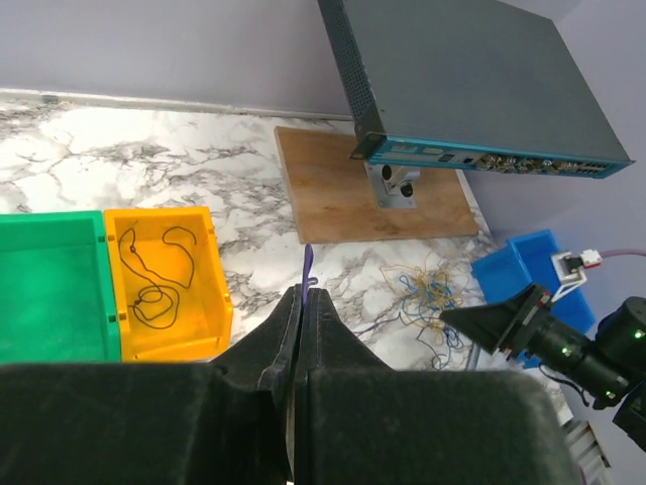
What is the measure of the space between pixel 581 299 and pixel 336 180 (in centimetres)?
54.3

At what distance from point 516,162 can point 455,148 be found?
0.11 metres

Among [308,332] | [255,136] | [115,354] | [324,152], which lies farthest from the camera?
[324,152]

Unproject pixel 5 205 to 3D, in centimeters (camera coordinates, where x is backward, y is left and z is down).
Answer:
(-46.0, 37.7, -4.9)

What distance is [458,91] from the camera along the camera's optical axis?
0.45 metres

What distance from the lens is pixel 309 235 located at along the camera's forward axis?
0.64 m

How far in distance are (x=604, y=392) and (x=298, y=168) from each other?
0.53m

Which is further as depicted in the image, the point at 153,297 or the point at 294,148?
the point at 294,148

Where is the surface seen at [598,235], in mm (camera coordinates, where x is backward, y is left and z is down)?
(-752, -523, -22)

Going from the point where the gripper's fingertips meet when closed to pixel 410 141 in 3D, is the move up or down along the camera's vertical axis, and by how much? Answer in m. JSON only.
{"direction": "up", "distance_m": 0.121}

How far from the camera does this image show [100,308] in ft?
1.47

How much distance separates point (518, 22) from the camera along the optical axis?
1.978 feet

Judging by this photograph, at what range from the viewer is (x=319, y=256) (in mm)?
650

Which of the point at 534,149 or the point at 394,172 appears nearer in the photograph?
the point at 534,149

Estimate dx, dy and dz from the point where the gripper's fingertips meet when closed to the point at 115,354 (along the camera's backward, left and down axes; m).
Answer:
(-0.256, 0.211, 0.092)

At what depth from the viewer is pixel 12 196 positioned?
46.7 centimetres

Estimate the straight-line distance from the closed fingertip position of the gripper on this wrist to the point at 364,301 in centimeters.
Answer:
52.0

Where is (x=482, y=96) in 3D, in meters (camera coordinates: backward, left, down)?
(-0.472, -0.189, -0.181)

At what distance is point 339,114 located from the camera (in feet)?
2.65

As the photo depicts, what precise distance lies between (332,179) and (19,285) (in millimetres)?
478

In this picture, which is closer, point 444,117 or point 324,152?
point 444,117

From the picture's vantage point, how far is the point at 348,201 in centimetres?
71.0

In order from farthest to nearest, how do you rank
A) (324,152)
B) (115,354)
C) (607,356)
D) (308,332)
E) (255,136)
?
(324,152)
(255,136)
(607,356)
(115,354)
(308,332)

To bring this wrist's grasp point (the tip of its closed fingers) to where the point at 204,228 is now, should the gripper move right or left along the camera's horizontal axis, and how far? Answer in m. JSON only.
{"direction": "left", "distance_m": 0.144}

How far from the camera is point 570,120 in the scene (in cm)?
54.5

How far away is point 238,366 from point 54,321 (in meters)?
0.47

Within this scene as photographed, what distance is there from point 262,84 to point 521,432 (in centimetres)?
70.7
